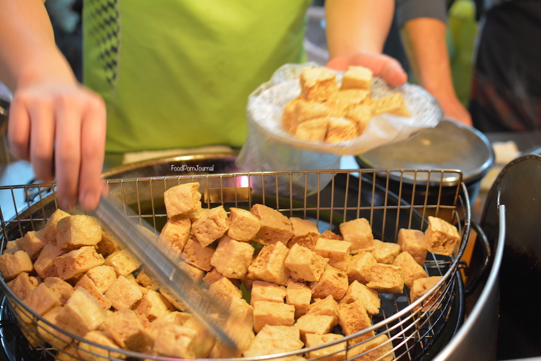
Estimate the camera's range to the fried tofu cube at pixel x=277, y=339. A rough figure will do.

38 centimeters or so.

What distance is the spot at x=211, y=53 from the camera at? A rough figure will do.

About 61 centimeters.

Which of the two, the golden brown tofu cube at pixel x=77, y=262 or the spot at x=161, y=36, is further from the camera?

I'd go with the spot at x=161, y=36.

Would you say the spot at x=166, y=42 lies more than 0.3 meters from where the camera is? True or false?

true

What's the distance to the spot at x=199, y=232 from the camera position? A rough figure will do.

I'd say 44 centimeters.

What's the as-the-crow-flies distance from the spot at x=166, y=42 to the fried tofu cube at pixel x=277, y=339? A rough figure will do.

Around 35 centimeters.

